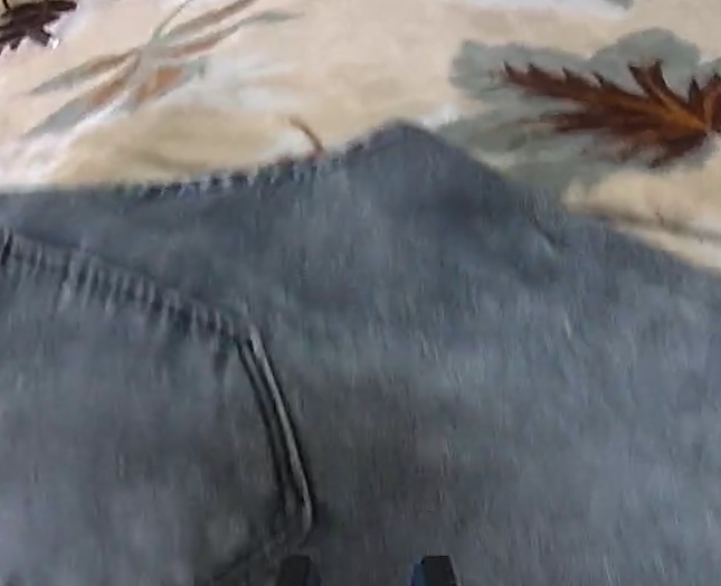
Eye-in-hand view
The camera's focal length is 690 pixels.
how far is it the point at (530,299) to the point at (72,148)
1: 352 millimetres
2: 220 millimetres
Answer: 2: 220 millimetres
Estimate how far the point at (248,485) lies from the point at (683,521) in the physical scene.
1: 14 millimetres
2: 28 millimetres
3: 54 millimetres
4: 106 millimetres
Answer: 4: 106 millimetres
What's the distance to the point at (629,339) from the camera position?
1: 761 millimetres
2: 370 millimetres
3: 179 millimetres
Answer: 3: 179 millimetres
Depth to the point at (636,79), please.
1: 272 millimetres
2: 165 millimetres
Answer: 1: 272 millimetres
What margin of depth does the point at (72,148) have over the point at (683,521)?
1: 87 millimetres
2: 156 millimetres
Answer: 2: 156 millimetres
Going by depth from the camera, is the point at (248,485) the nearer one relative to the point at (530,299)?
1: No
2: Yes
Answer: 2: Yes
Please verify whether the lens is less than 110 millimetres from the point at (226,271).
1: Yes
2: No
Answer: 2: No
